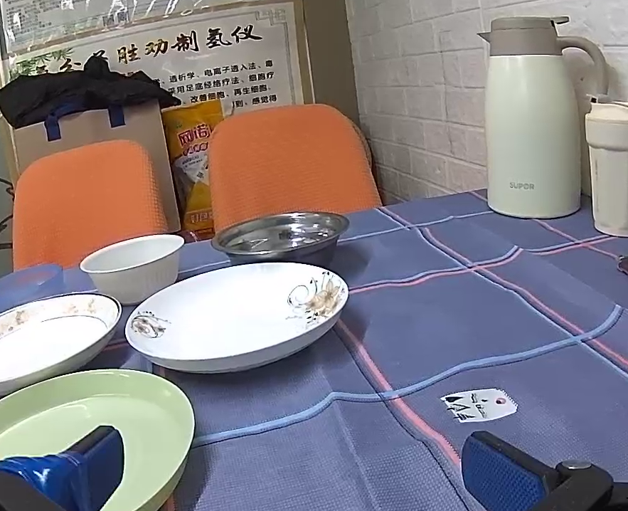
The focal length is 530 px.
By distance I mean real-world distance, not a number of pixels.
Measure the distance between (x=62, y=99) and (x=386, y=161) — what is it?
90.4 centimetres

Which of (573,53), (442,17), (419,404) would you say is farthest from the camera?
(442,17)

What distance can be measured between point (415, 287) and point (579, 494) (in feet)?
1.327

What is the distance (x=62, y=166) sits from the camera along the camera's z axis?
1.057 meters

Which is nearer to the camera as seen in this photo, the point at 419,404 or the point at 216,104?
the point at 419,404

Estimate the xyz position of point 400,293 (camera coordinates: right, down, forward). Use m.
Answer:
(0.076, 0.033, 0.466)

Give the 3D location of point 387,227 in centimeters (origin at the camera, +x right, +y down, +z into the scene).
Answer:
(9.2, -3.6, 66.4)

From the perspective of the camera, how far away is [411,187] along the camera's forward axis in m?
1.328

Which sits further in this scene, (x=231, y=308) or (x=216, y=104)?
(x=216, y=104)

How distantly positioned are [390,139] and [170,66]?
26.67 inches

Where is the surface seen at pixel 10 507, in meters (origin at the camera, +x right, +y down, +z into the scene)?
(-0.047, 0.037, 0.065)

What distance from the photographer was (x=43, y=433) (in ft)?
1.026

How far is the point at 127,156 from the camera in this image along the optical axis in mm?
1071

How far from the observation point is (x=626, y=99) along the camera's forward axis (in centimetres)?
56.4

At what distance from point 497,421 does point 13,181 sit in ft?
5.311

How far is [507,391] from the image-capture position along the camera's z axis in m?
0.304

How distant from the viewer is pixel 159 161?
1.351 m

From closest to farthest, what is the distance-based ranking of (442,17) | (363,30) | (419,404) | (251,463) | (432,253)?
(251,463), (419,404), (432,253), (442,17), (363,30)

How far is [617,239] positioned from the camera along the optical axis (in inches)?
20.75

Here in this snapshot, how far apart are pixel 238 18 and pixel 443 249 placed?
47.08 inches

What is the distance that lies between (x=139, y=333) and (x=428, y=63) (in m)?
0.928

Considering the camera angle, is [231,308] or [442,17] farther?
[442,17]

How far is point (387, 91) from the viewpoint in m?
1.356
